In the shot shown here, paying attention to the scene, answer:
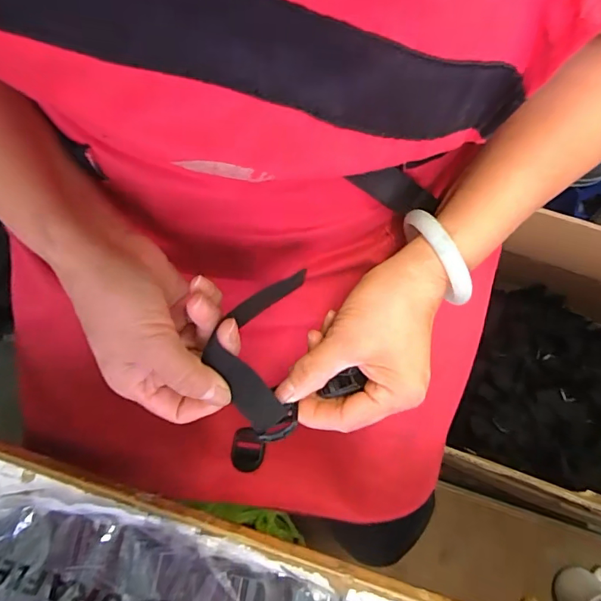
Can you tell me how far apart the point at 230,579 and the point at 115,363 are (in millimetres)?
157

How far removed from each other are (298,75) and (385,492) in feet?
1.133

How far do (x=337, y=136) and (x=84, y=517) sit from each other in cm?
29.1

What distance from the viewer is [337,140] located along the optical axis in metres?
0.218

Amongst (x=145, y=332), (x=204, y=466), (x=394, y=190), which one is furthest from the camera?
(x=204, y=466)

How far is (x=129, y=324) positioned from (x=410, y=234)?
0.639ft

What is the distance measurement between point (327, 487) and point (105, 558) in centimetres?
18.4

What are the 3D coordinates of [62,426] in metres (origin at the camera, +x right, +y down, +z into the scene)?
(-0.198, 0.105, 0.401)

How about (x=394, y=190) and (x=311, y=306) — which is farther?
(x=311, y=306)

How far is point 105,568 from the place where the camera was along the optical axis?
0.990 ft

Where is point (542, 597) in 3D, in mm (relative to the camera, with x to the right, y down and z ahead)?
(420, 512, 783)

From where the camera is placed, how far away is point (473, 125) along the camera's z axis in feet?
0.795

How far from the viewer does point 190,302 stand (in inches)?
10.45

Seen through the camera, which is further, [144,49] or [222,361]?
[222,361]

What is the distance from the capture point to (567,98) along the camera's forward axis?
25.4 cm

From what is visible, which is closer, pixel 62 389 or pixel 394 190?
pixel 394 190

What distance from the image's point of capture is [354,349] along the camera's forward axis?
0.887 feet

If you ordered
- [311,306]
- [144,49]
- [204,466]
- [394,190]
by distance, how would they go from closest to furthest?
[144,49] < [394,190] < [311,306] < [204,466]

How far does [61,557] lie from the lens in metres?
0.305

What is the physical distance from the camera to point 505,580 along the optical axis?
2.684 feet

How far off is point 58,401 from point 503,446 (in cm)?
76.5

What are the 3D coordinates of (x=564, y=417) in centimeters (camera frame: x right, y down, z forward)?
(49.2, 21.7, 82.7)

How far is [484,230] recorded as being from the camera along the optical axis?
0.934 feet
